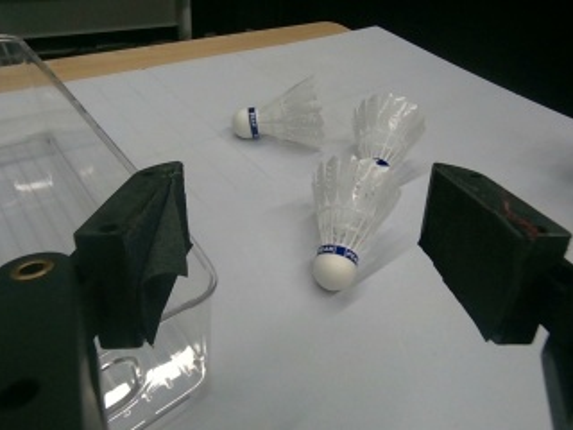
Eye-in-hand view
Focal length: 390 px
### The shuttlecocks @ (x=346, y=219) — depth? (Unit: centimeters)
Its depth is about 23.7cm.

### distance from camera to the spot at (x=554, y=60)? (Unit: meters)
About 0.553m.

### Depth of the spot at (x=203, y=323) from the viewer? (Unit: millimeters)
Approximately 147mm.

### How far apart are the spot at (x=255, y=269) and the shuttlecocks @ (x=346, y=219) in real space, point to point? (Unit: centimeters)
That's roughly 6.5cm.

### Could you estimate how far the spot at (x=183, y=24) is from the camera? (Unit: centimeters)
Close to 171.7cm.

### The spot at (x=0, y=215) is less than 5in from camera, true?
No

